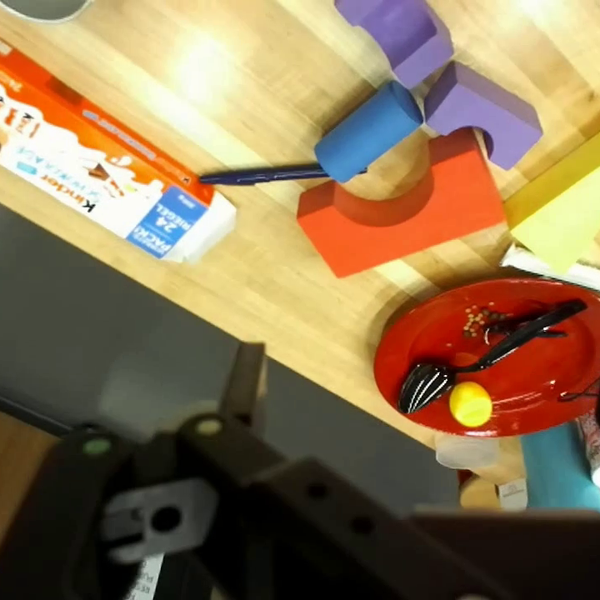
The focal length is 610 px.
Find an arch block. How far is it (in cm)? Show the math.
Location: (365, 232)
Edge pixels: (308, 236), (489, 172)
Size in the image = sqrt((489 - 308)^2 + (236 - 172)^2) = 192 px
Actual size: about 15.0 cm
Depth = focal length * actual size / size in the image = 610 * 15.0 / 192 = 47.7 cm
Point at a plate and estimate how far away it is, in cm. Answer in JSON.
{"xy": [553, 367], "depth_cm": 64.6}
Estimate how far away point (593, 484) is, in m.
0.642
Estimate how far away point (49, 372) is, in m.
2.241
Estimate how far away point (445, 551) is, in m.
0.076
